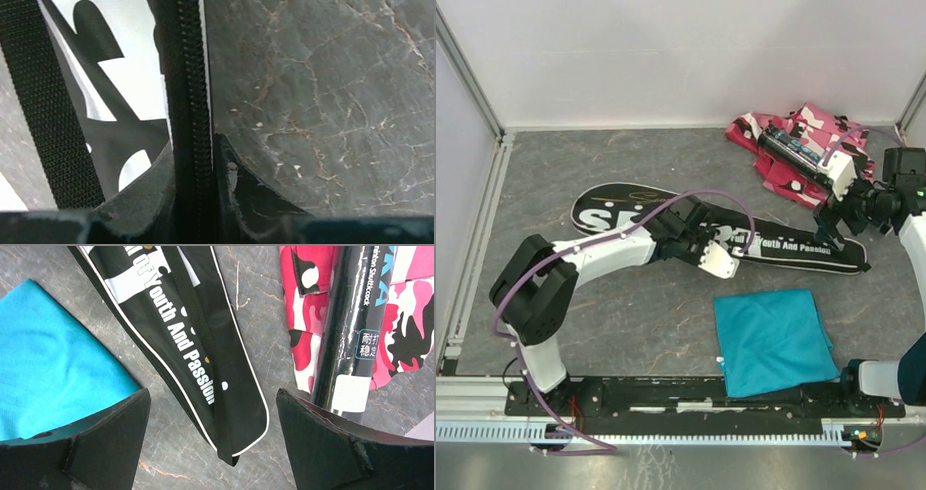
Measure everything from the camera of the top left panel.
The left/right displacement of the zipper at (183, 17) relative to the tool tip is 0.004 metres to the left.
